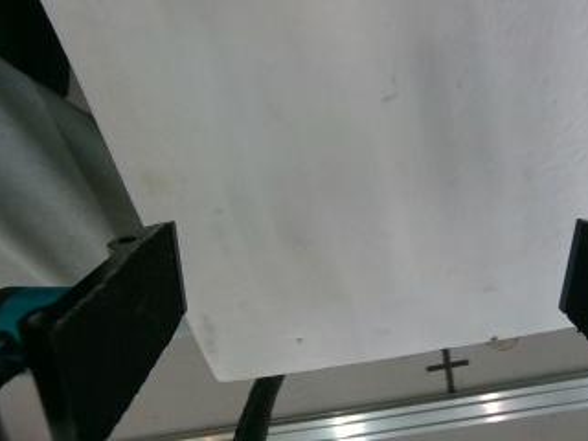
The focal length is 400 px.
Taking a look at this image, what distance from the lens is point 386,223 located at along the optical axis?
148 mm

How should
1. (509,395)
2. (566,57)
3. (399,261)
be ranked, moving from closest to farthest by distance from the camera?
(566,57) → (399,261) → (509,395)

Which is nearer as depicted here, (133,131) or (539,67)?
(539,67)

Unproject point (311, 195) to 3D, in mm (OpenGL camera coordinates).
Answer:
(7, 9, -147)

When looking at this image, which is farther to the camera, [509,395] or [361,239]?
[509,395]

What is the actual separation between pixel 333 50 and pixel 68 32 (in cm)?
8.5

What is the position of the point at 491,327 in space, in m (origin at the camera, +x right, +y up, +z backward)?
(0.083, -0.045, -0.160)

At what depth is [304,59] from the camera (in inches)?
5.02

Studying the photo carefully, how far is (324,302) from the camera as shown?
163mm

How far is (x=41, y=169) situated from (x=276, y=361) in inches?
7.57

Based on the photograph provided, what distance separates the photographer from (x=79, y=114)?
0.935ft

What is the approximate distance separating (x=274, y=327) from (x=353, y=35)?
116 mm

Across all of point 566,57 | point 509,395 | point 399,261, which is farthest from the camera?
point 509,395

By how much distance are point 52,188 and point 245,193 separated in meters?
0.173

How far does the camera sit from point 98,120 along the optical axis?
144 millimetres

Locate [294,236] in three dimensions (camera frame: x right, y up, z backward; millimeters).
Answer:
(1, -6, -153)

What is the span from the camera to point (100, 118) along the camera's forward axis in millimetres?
144

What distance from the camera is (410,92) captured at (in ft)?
0.423

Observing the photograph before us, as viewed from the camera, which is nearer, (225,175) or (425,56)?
(425,56)

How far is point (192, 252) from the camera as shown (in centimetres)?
16.0

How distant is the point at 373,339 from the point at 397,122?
9.1cm

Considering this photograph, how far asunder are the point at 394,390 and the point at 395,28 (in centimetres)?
72.7

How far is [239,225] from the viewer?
154 mm
